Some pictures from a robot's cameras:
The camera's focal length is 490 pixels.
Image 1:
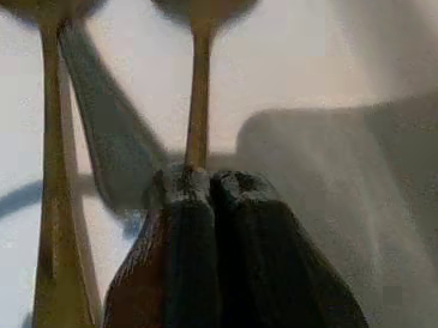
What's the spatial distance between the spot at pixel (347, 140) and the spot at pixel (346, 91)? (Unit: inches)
A string stretched from the spot at pixel (347, 140) to the spot at pixel (346, 91) would measure 0.6 inches.
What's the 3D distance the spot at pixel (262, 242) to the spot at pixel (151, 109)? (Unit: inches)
In the real scene, the spot at pixel (262, 242) and the spot at pixel (151, 109) are separated by 2.8 inches, point to point.
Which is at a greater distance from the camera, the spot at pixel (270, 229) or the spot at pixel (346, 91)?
Comparing the spot at pixel (270, 229) with the spot at pixel (346, 91), the object at greater depth is the spot at pixel (346, 91).
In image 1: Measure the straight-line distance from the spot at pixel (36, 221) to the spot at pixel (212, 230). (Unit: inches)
The vector from the spot at pixel (36, 221) to the spot at pixel (212, 230) has a length of 2.3 inches.
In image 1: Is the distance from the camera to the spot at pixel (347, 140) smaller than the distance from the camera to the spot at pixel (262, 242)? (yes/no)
no
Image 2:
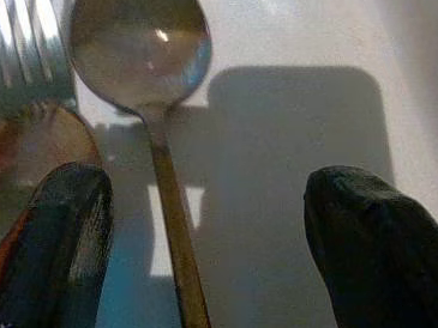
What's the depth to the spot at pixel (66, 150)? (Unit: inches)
The camera is separated from the spot at pixel (66, 150) by 4.4 inches.
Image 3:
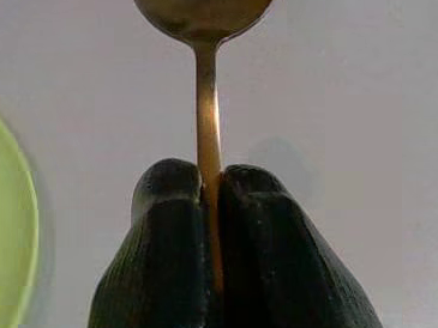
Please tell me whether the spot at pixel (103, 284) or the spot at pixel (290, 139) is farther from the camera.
Of the spot at pixel (103, 284) and the spot at pixel (290, 139), the one sitting further away is the spot at pixel (290, 139).
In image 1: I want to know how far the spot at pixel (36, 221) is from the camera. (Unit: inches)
The spot at pixel (36, 221) lies at roughly 4.5 inches from the camera.
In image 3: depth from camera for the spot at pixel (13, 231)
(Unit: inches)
The depth of the spot at pixel (13, 231) is 7.5 inches.
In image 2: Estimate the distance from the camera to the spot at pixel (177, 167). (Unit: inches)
From where the picture was taken, the spot at pixel (177, 167) is about 4.9 inches away.
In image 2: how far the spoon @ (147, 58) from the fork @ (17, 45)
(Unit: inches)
Going straight from the spoon @ (147, 58) to the fork @ (17, 45) covers 1.5 inches.
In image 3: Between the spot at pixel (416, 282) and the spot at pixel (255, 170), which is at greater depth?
Looking at the spot at pixel (416, 282) and the spot at pixel (255, 170), the one further back is the spot at pixel (416, 282).
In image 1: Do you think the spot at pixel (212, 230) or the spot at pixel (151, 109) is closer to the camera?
Of the spot at pixel (151, 109) and the spot at pixel (212, 230), the one nearer the lens is the spot at pixel (212, 230).
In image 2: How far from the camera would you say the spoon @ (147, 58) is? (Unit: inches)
The depth of the spoon @ (147, 58) is 5.0 inches.
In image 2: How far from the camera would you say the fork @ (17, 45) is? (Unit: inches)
Along the camera's viewing axis, the fork @ (17, 45) is 5.1 inches out.
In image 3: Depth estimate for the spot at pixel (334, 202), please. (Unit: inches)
From where the picture was taken, the spot at pixel (334, 202) is about 10.3 inches away.
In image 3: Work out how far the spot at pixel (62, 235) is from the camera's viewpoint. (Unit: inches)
The spot at pixel (62, 235) sits 8.0 inches from the camera.
